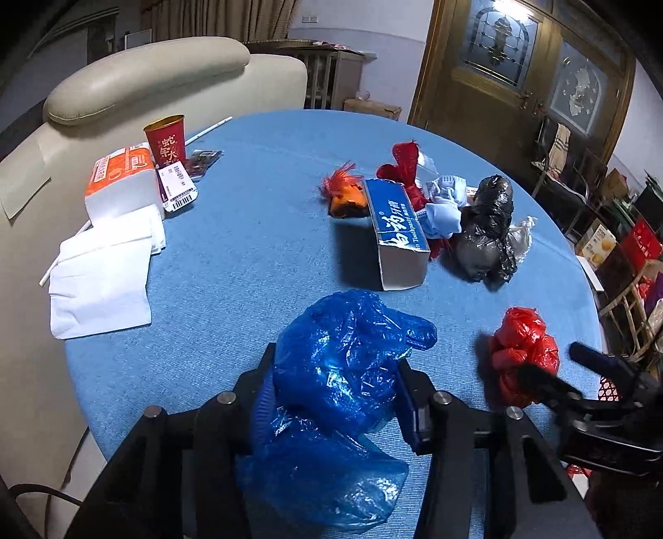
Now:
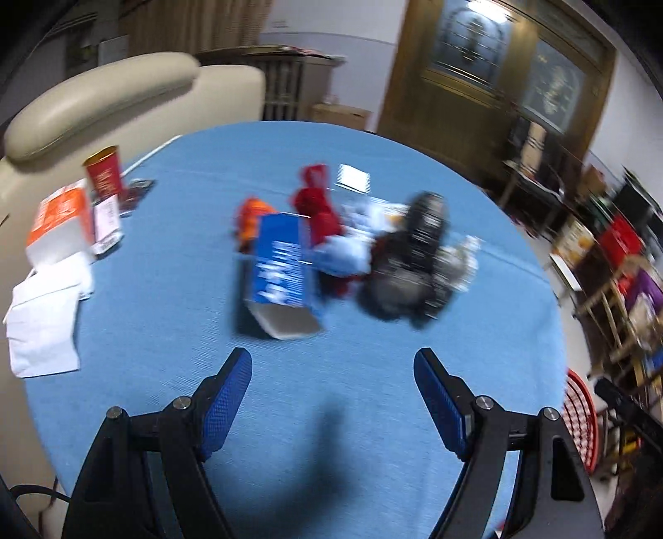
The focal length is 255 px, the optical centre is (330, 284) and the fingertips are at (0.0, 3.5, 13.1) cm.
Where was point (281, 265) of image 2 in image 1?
[401, 219]
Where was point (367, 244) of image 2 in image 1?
[459, 211]
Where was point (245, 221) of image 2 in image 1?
[338, 187]
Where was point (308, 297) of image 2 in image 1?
[426, 249]
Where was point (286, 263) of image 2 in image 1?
[404, 219]
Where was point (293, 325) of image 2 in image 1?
[405, 276]
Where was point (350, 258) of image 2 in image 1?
[451, 221]
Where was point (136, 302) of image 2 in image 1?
[222, 256]
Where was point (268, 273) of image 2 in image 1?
[394, 225]
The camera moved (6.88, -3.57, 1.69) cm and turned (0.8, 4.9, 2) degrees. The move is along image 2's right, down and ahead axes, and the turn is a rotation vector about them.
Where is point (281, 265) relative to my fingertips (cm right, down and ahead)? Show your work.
In image 1: (401, 219)
Lens distortion: small
Without the rotation = (401, 219) rotated by (-0.8, -4.9, -2) degrees = (376, 222)
Shift in x = 376 - 281 = 95 px
Pixels from centre = 376 - 330 = 46 px
Depth = (focal length * move right - pixels from centre * move ahead) / shift = (255 * 6.88 - 46 * 1.69) / 95 = (1754.4 - 77.74) / 95 = 1676.66 / 95 = 17.6 cm
Right of the camera = (x - centre x) * depth / focal length = (281 - 330) * 17.6 / 255 = -3.4 cm
Down from the camera = (y - centre y) * depth / focal length = (265 - 284) * 17.6 / 255 = -1.3 cm
From the fingertips = (right, down, depth) - fingertips = (-3.4, -1.3, 17.6) - (0.0, 3.5, 13.1) = (-3.4, -4.8, 4.5) cm
Between the fingers? no
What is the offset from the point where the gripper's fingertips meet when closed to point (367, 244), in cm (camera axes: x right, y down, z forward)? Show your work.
In image 1: (459, 211)
Lens distortion: too large to triangulate
Estimated depth ≈ 20.9 cm
Right of the camera = (x - centre x) * depth / focal length = (367 - 330) * 20.9 / 255 = 3.0 cm
Down from the camera = (y - centre y) * depth / focal length = (244 - 284) * 20.9 / 255 = -3.3 cm
From the fingertips = (right, down, depth) - fingertips = (3.0, -3.3, 20.9) - (0.0, 3.5, 13.1) = (3.0, -6.8, 7.8) cm
Between the fingers? no
